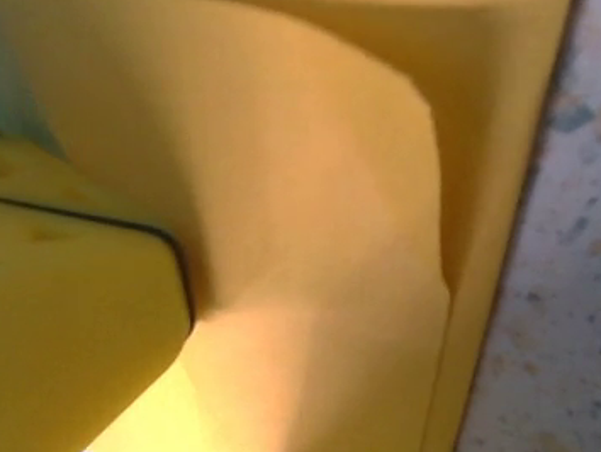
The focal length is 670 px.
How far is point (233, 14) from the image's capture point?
70 millimetres

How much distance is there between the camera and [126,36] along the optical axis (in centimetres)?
8.2

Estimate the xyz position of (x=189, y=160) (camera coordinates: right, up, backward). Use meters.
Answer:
(-0.013, 0.008, -0.081)

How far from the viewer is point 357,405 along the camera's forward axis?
0.243 feet

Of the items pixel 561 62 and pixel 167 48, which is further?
pixel 167 48

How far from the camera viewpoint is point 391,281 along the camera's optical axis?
6.6 cm

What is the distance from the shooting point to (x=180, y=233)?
0.280 ft

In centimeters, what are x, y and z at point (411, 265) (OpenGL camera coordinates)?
(1.1, -0.4, -6.4)

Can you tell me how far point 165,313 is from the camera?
7.6cm

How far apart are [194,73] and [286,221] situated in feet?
0.064

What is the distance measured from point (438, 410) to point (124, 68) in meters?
0.055

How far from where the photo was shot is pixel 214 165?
3.06 inches

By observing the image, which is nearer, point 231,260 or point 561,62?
point 561,62

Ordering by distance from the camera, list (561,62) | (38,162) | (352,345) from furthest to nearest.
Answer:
(38,162)
(352,345)
(561,62)

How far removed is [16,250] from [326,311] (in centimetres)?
3.3

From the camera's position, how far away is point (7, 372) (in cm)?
6.1

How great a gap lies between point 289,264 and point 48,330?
0.026m

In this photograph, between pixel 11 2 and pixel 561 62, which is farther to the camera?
pixel 11 2

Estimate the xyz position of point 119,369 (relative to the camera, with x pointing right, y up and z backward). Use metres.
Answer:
(-0.020, -0.016, -0.072)

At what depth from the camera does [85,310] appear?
0.067 meters

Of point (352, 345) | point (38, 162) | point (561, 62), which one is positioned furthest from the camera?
point (38, 162)

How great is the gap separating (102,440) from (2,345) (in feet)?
0.232
